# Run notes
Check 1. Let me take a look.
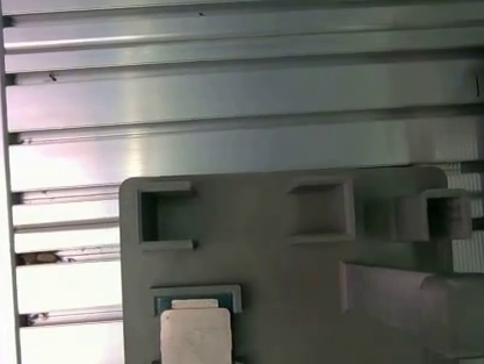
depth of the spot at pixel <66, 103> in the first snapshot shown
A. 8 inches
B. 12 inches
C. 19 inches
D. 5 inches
B
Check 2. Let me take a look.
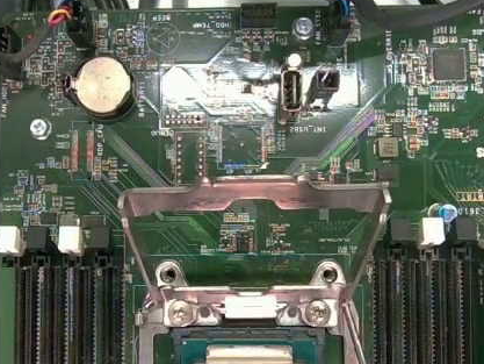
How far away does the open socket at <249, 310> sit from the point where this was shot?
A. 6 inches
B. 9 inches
A
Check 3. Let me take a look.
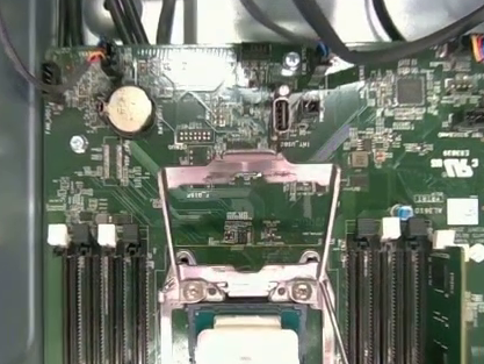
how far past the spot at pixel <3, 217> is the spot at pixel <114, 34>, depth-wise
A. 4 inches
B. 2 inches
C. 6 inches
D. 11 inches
B
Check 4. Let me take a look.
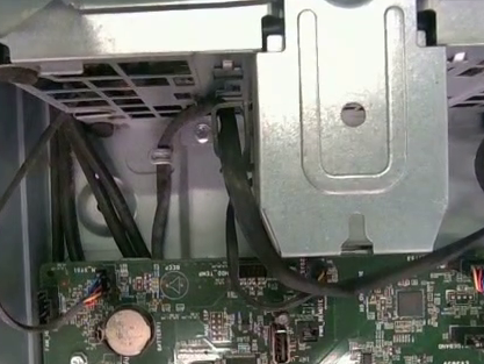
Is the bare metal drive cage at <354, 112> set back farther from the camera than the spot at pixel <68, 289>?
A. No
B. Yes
A
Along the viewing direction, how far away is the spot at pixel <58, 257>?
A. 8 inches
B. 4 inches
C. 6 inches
A
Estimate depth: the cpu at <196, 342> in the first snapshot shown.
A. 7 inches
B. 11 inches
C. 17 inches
B
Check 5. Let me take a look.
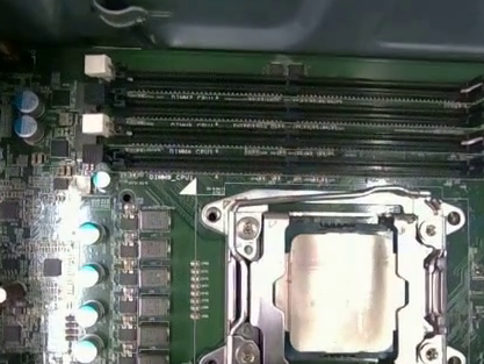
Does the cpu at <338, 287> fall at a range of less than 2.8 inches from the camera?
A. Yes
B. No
B
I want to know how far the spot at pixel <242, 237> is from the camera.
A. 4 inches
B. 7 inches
B
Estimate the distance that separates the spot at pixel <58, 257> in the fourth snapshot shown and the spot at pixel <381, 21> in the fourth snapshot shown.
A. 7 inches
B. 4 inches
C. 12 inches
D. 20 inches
A
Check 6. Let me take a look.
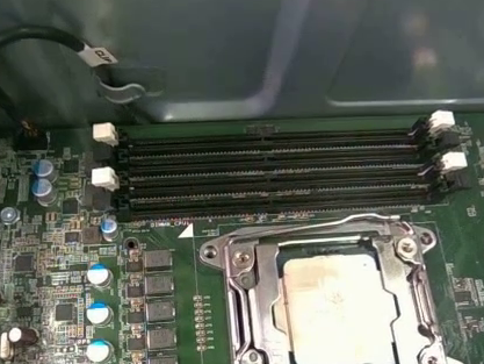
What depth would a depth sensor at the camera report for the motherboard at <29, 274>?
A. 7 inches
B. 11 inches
A
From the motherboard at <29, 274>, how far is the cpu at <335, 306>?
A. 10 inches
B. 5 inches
B
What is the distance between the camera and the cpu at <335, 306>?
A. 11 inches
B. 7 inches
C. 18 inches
B
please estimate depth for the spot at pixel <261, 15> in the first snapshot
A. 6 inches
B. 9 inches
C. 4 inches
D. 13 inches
D
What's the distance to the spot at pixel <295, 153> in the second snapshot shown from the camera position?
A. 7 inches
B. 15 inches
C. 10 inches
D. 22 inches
A
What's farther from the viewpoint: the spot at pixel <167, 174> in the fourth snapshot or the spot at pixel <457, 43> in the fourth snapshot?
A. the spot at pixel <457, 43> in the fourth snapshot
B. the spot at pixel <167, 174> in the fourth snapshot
B
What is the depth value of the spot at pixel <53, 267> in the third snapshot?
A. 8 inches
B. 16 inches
A
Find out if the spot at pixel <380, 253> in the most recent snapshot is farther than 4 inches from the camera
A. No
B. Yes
B
